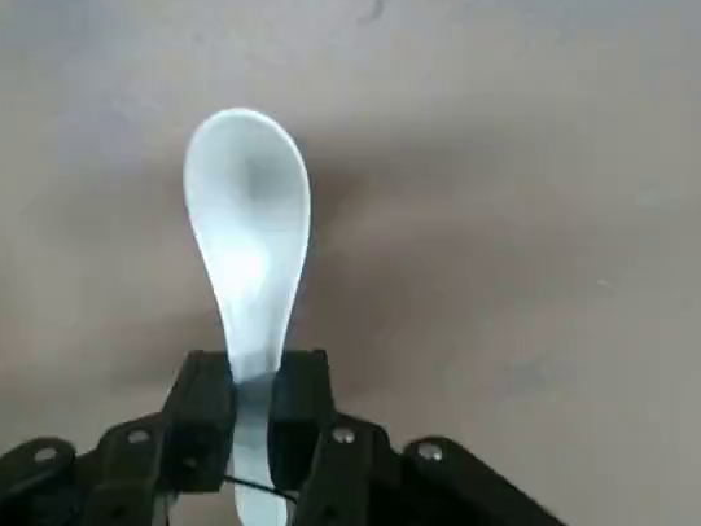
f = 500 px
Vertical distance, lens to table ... 21 centimetres
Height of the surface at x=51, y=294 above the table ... 0 centimetres
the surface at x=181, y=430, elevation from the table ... 12 centimetres
